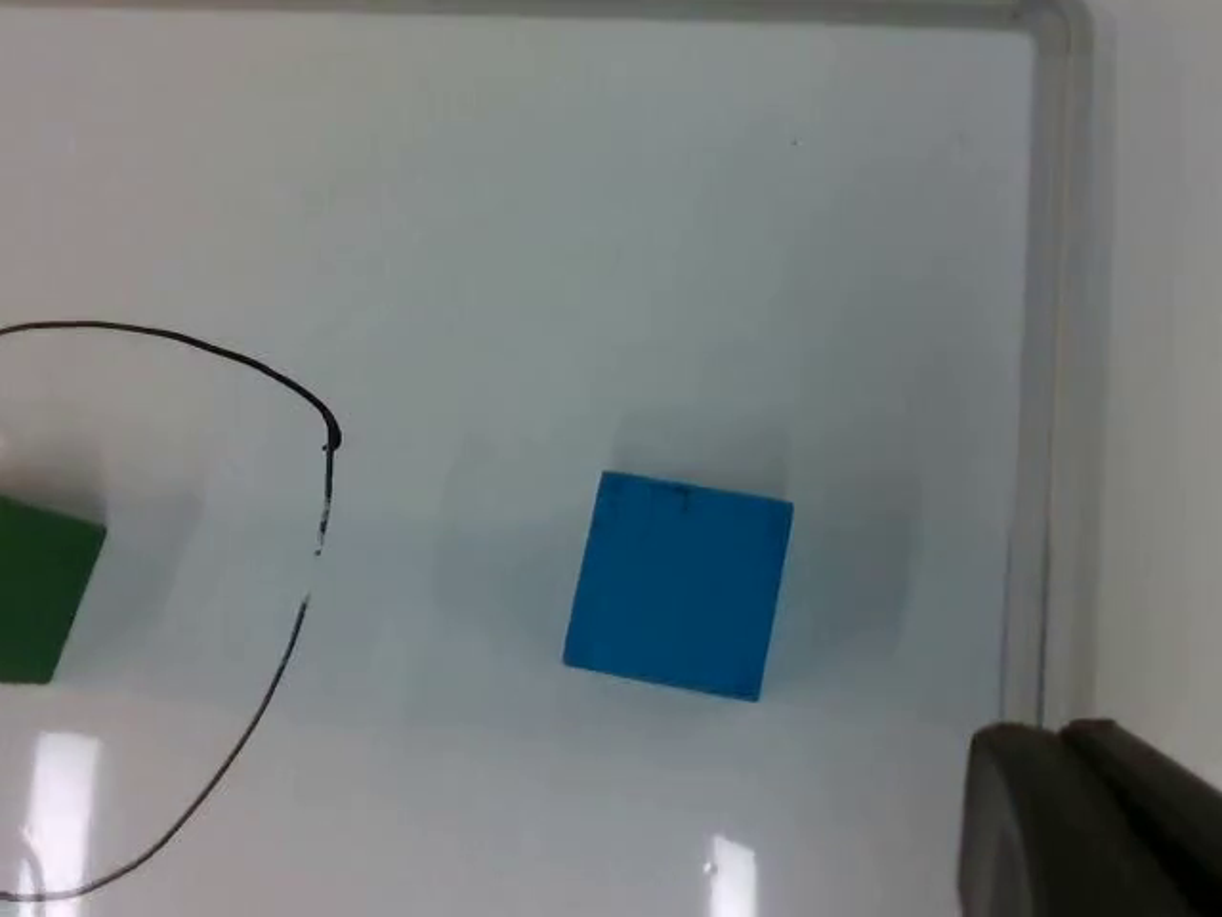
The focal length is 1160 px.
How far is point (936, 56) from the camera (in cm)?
36.0
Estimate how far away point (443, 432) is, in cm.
35.5
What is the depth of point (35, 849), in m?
0.346
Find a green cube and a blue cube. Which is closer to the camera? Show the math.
Green cube: pixel (44, 587), depth ≈ 34.2 cm
Blue cube: pixel (680, 583), depth ≈ 28.4 cm
Comparison: 28.4 < 34.2
Answer: blue cube
